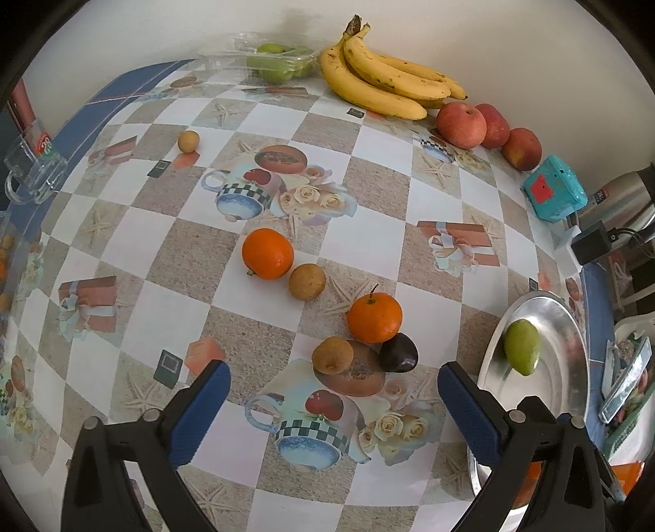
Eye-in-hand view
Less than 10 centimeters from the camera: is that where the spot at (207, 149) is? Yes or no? no
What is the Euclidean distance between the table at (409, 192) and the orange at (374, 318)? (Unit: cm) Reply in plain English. Straight-line distance, the table at (409, 192) to the orange at (374, 318): 14.6 centimeters.
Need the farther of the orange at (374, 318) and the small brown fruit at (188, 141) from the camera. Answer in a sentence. Between the orange at (374, 318) and the small brown fruit at (188, 141), the more distant from the lens is the small brown fruit.
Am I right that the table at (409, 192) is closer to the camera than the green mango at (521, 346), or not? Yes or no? no
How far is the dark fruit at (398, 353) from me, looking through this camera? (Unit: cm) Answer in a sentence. In this image, the depth of the dark fruit at (398, 353) is roughly 15.7 centimeters.
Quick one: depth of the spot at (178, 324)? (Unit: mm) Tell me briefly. The spot at (178, 324) is at a depth of 157 millimeters.
